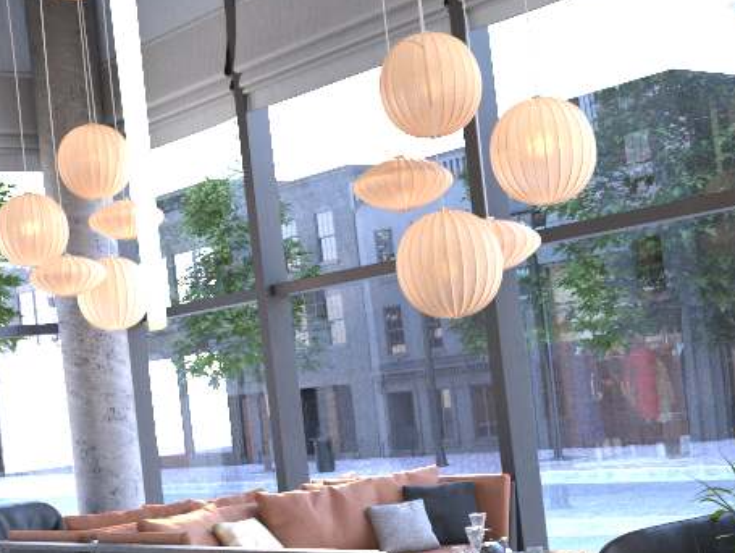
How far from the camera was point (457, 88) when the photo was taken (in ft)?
21.0

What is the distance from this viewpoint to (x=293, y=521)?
7.48m

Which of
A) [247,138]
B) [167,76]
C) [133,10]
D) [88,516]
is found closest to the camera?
[133,10]

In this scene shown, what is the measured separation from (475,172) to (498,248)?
1.81 meters

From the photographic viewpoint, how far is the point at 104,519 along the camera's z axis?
290 inches

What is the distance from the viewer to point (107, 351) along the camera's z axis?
1044 centimetres

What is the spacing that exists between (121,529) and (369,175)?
2158 mm

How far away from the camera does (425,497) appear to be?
308 inches

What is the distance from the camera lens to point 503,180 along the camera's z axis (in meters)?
6.35

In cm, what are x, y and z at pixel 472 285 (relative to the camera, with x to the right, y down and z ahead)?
(45, 4, 614)

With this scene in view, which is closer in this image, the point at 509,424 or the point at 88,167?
the point at 509,424

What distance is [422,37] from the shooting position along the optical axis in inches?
252

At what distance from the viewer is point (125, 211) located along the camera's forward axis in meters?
8.76

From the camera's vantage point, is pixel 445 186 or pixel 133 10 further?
pixel 445 186

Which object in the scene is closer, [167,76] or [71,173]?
[71,173]

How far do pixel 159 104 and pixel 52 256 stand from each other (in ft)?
5.48

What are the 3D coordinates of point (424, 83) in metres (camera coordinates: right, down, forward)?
(0.25, -0.85, 6.36)

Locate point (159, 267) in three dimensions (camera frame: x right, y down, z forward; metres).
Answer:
(-0.40, -0.02, 2.74)

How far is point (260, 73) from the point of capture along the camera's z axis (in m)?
9.40

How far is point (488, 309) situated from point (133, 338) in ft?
12.6

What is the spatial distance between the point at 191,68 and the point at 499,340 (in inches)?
132

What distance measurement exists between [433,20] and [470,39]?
287mm

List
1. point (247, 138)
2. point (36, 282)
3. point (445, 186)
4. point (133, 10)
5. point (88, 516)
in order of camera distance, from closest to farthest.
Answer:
point (133, 10), point (445, 186), point (88, 516), point (36, 282), point (247, 138)
